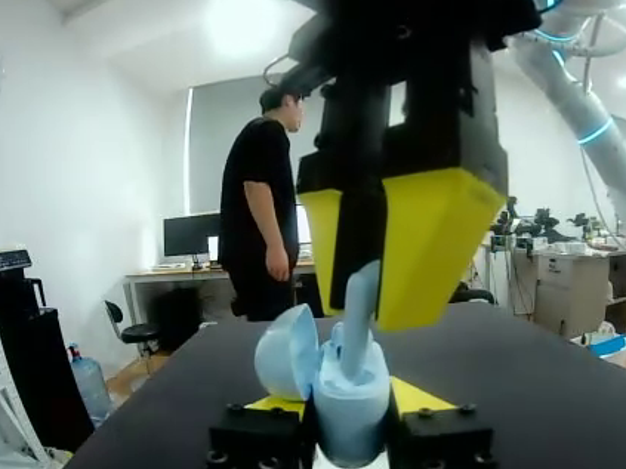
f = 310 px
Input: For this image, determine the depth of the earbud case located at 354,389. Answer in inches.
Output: Approx. 3.3 inches
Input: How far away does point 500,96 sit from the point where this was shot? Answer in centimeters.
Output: Approx. 255.2 centimeters
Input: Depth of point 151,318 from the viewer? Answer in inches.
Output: Approx. 91.1 inches
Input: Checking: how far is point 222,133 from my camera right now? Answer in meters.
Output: Approx. 2.832 meters
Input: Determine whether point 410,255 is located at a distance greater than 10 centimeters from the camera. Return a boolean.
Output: False
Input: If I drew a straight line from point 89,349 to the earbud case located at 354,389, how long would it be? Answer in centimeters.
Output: Approx. 225.7 centimeters
